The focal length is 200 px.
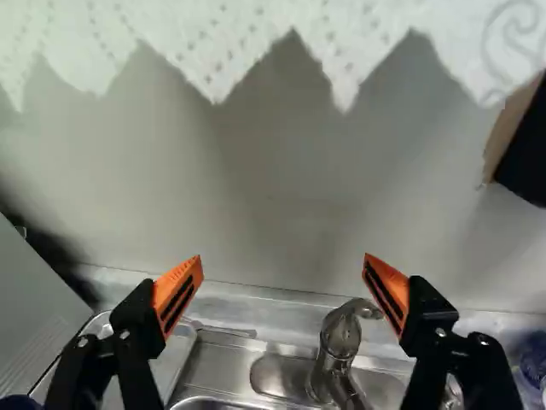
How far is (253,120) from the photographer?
22.1cm

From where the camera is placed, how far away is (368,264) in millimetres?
169

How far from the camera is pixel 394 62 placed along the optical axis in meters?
0.175

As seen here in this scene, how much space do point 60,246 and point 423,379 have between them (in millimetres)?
624

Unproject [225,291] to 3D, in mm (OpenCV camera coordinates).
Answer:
(-106, 150, 392)

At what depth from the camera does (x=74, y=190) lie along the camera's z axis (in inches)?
12.62

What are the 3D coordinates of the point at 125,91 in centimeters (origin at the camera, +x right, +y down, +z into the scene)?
(-17.2, -13.5, 22.2)

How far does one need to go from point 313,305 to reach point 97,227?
1.368ft

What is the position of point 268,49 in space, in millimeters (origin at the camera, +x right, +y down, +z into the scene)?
(-11, -149, 183)

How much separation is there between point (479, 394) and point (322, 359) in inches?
8.74

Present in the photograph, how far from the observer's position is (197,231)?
0.332 meters

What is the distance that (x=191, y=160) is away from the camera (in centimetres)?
26.0

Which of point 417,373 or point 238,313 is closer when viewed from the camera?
point 417,373

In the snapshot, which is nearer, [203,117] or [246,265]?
[203,117]

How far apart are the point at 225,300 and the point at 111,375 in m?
0.297

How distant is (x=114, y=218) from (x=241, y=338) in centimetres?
32.3

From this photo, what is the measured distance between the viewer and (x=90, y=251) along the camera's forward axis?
41.2 centimetres

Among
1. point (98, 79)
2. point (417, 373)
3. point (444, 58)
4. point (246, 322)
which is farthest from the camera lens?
point (246, 322)

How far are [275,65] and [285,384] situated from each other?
0.453 meters

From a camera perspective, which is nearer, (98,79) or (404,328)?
(404,328)

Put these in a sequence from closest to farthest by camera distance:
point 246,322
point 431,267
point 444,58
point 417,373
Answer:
point 417,373, point 444,58, point 431,267, point 246,322

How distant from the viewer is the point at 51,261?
45.6 cm

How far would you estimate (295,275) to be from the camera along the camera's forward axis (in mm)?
362
